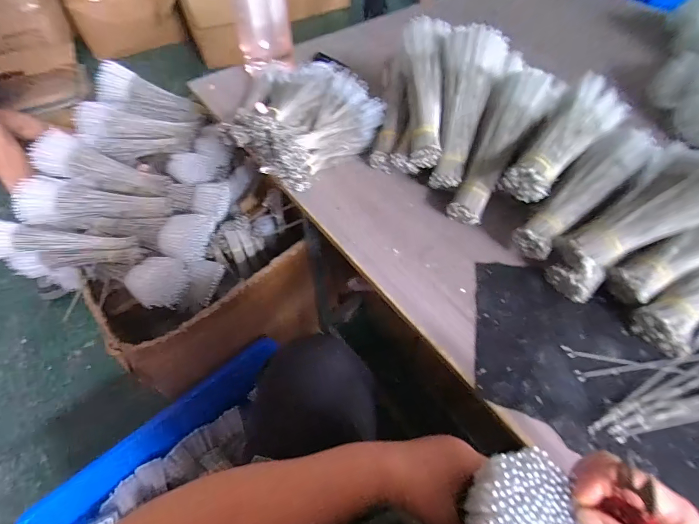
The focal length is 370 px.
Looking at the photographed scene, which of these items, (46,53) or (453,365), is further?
(46,53)

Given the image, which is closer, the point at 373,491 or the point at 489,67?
the point at 373,491

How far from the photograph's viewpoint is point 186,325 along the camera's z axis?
0.727 metres

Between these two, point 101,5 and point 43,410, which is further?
point 101,5

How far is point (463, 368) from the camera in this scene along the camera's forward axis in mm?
446

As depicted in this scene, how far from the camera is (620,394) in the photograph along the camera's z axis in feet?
1.402

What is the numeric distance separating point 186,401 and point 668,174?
1040mm

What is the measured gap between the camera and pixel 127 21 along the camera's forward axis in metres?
2.196

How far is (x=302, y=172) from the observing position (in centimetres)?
61.1

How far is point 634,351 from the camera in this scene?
46.6 centimetres

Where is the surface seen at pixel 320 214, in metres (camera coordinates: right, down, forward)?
(-0.047, -0.076, 0.591)

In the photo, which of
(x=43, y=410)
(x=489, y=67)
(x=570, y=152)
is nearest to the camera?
(x=570, y=152)

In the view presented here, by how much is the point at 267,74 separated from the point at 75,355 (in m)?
1.061

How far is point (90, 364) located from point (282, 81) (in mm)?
1050

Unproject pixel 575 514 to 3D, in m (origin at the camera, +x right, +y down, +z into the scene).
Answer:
(0.158, 0.176, 0.259)

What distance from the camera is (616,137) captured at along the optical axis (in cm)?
53.8

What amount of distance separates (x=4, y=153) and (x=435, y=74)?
1214mm

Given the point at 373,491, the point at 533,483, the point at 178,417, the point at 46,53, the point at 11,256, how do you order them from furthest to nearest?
the point at 46,53
the point at 178,417
the point at 11,256
the point at 373,491
the point at 533,483

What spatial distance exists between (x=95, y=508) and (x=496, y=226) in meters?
0.997

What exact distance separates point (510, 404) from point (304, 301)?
0.679 metres

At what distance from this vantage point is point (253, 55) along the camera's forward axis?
2.612 feet

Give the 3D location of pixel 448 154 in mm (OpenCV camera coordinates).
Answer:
(150, -163, 563)

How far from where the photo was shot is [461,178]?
0.564 m
